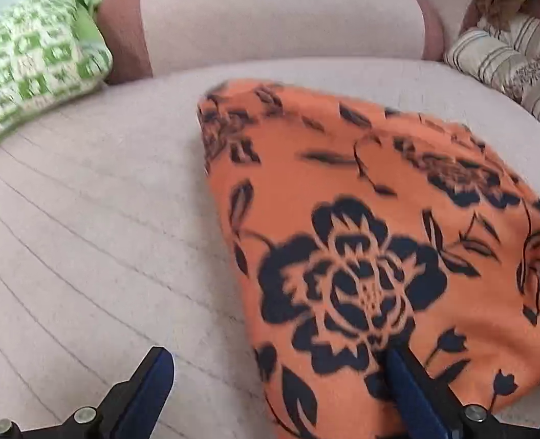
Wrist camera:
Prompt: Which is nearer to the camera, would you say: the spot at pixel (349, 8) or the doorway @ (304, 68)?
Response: Not visible

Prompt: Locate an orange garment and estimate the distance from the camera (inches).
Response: (359, 263), 5.0 inches

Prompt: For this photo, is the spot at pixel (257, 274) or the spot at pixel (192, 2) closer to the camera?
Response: spot at pixel (257, 274)

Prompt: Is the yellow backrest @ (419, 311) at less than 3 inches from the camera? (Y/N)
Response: Can't see any yellow backrest

